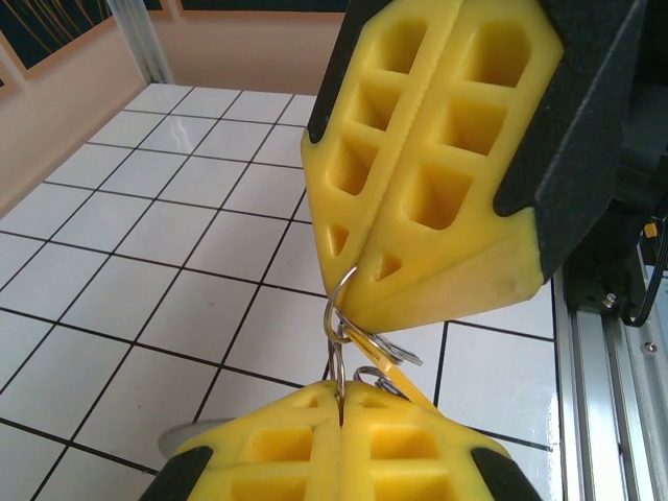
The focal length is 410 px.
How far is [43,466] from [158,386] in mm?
106

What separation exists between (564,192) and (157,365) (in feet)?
1.348

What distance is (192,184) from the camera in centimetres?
57.8

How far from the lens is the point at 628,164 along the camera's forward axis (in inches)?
13.66

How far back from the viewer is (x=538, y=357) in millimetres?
374

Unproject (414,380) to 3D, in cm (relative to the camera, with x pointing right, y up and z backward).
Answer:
(7.5, -11.5, -37.1)

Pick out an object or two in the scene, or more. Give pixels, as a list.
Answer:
- keyring (334, 315)

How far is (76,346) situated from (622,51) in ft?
1.609

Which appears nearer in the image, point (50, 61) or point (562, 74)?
point (562, 74)

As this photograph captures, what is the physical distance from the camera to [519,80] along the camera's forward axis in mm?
70

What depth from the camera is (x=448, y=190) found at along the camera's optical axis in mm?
75

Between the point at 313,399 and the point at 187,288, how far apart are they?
0.408 meters

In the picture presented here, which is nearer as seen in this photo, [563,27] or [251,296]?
[563,27]

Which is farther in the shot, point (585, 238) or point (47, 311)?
point (47, 311)

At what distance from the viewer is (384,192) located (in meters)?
0.078

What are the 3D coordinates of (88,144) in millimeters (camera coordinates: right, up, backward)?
(-398, 177, -669)

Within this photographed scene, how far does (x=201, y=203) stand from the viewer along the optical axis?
1.808ft

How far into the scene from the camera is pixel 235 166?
1.958 ft
